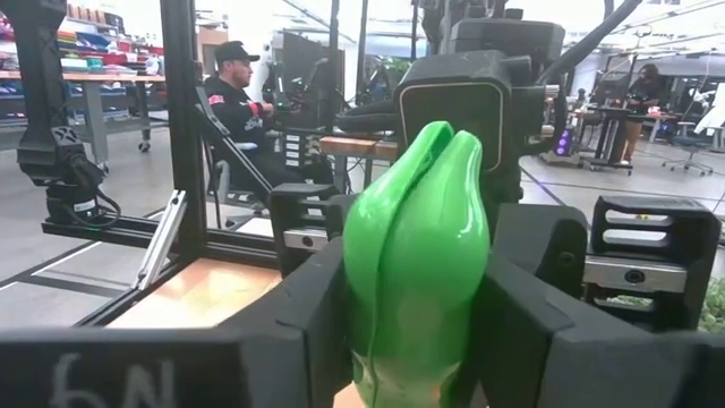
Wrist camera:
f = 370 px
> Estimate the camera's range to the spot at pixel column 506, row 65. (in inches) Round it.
7 inches
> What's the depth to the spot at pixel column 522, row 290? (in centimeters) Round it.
7 centimeters
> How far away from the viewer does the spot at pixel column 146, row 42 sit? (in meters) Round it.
3.97 meters
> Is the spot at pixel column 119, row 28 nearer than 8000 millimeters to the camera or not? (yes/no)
yes
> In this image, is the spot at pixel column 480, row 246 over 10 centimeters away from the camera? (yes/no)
no
